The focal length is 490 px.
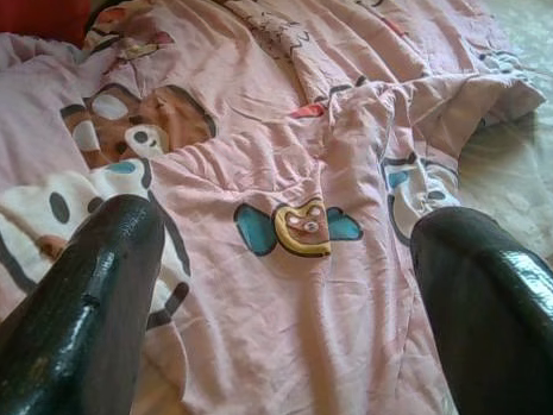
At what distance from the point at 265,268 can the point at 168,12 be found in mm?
539

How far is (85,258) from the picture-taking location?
73mm

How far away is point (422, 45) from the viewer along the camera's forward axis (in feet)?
2.87

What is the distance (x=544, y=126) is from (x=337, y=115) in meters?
0.42

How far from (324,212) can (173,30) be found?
420 mm

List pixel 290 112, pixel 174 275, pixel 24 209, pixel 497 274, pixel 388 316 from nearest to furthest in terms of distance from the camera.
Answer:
pixel 497 274, pixel 24 209, pixel 174 275, pixel 388 316, pixel 290 112

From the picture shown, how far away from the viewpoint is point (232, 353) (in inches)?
14.89

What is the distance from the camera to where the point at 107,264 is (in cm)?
7.2

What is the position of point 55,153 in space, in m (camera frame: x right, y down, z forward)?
(-0.209, -0.051, 0.440)

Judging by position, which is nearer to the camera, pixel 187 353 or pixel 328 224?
pixel 187 353

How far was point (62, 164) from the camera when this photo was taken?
1.428 ft

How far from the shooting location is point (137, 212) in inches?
3.73

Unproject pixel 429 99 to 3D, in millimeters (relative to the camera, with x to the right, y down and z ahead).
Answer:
(203, -144, 646)

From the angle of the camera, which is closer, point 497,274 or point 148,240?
point 497,274

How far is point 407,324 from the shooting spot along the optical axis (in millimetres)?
435

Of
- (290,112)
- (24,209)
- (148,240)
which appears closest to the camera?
(148,240)

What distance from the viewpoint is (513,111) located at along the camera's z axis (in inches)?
29.10

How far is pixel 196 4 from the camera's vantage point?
2.663 ft

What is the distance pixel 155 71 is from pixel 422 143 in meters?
0.37

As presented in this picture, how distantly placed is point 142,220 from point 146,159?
36.5 cm

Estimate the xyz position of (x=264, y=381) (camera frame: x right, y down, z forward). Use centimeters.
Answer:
(-1.0, 13.4, 37.2)

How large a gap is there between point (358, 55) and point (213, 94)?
300 millimetres

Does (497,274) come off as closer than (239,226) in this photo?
Yes
